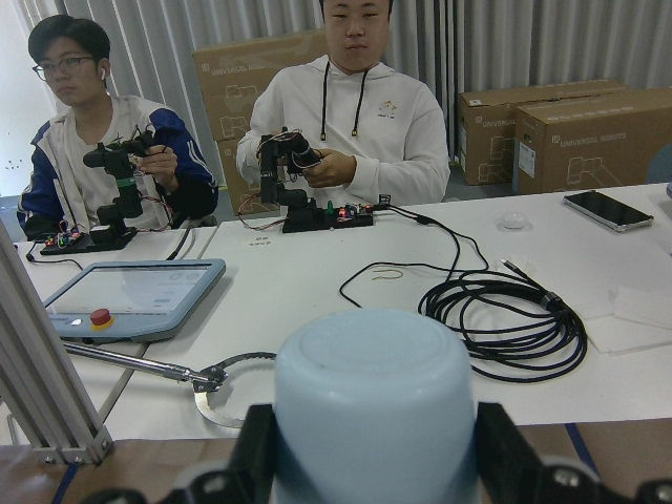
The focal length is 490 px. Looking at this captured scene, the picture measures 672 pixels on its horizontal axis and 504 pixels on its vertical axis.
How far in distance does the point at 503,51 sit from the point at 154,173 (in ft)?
8.299

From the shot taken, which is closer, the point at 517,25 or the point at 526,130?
the point at 526,130

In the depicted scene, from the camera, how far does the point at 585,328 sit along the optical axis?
67.6cm

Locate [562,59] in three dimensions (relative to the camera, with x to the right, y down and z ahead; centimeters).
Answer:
(138.3, -119.1, 300.8)

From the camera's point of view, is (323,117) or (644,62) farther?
(644,62)

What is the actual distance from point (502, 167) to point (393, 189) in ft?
6.110

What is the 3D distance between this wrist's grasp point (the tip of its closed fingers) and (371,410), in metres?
0.048

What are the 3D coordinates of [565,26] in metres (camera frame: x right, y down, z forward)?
(1.363, -1.353, 2.919)

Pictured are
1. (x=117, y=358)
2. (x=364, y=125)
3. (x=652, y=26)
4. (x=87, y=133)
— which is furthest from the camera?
(x=652, y=26)

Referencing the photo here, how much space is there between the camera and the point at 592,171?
8.055 feet

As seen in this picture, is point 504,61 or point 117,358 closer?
point 117,358

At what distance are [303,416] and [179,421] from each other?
554mm

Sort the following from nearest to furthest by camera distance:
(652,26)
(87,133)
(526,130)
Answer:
(87,133), (526,130), (652,26)

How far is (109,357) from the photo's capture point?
0.693 metres

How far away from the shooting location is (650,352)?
623 millimetres

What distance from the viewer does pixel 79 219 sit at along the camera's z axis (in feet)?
4.739

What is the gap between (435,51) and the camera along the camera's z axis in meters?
2.998

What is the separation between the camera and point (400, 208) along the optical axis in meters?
1.082

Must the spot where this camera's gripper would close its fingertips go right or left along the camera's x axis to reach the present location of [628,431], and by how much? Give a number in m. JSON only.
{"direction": "right", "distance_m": 0.252}

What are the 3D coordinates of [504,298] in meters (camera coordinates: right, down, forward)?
(0.255, 0.072, 0.750)

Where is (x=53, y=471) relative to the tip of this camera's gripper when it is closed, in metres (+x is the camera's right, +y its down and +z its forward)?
(-0.290, 0.157, 0.314)

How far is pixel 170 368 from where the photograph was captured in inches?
26.10

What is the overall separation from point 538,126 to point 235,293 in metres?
2.084

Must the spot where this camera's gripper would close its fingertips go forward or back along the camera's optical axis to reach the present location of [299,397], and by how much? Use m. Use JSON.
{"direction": "back", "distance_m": 0.034}

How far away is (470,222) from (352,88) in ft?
1.782

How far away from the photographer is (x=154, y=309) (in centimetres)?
79.0

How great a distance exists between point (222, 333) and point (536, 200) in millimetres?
708
